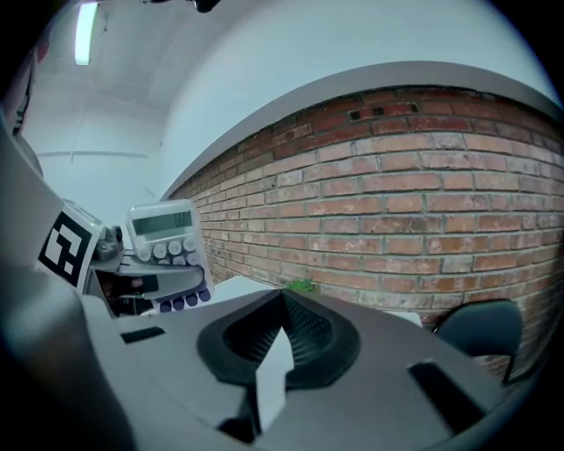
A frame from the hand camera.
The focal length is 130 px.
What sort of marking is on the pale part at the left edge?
It has a black and white square marker with a blocky pattern.
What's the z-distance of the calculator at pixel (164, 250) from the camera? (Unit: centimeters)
about 12.7 centimeters
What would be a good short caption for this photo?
A gripper's-eye view of a room with exposed brick.
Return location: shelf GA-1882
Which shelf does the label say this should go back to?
Shelf GA-1882
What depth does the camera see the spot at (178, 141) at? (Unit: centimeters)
about 85.5 centimeters
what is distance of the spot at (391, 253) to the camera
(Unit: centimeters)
about 30.8 centimeters
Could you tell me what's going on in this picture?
A wide, rounded view shows a pale device with a screen and round buttons at the left, a brick wall behind, a dark chair at the right and gripper parts in the foreground.
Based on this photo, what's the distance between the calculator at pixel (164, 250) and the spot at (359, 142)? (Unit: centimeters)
about 50.5 centimeters
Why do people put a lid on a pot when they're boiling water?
The lid traps heat, so the water boils sooner.
